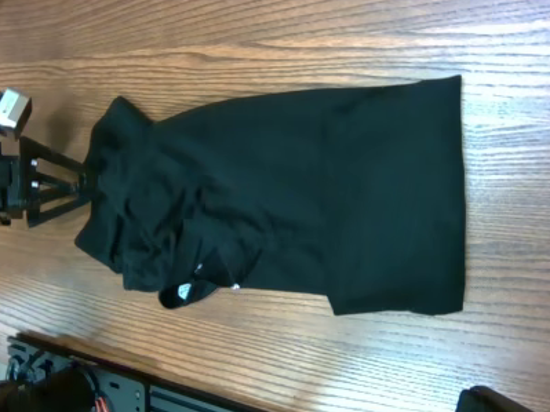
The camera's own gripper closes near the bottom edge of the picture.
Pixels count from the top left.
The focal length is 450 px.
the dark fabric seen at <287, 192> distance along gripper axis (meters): 0.31
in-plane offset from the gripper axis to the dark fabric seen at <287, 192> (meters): 0.04 right and 0.05 down
